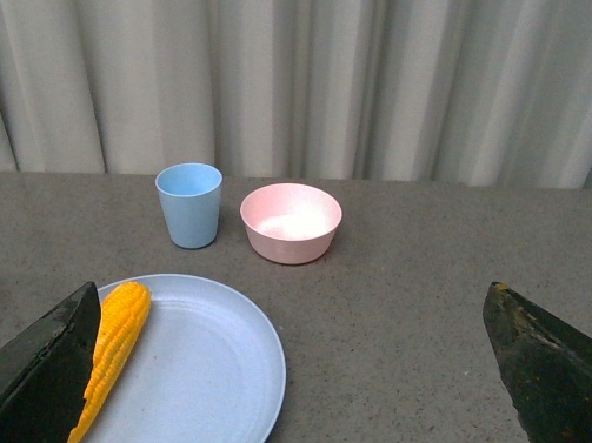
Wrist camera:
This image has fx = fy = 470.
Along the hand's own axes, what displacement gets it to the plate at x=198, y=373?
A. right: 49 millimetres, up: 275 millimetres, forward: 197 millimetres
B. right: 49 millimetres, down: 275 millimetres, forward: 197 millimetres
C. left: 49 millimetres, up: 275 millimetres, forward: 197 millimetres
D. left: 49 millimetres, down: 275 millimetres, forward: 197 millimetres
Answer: D.
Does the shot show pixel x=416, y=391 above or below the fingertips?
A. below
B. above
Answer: A.
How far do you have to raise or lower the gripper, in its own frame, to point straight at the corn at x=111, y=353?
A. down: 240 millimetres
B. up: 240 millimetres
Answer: A.
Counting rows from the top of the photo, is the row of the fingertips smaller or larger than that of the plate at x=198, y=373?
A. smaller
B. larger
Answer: A.
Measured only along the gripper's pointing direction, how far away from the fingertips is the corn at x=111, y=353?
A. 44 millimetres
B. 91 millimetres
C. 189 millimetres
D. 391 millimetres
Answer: C.
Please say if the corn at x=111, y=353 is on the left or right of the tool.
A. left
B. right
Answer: A.
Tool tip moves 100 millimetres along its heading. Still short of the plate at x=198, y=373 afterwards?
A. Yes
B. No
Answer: A.
